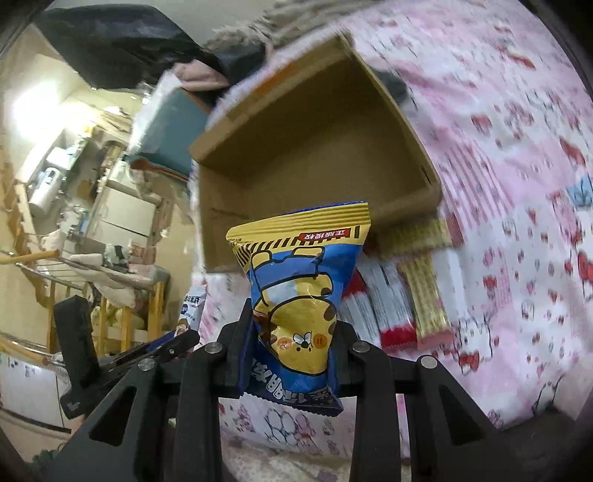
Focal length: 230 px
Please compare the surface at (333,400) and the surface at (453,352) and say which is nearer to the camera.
The surface at (333,400).
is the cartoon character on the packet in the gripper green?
no, it's yellow
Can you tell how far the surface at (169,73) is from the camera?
730 mm.
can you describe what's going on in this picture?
a black gripper is holding a shiny blue and yellow snack packet with a cartoon character on it, above a pink and white patterned bedspread. an open cardboard box and a few more wrapped packets are lying on the bed. the rest of the room looks cluttered, with wooden rails and piles of stuff off to the left.
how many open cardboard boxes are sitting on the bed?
there's one open cardboard box.
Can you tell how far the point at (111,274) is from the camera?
1203 mm.
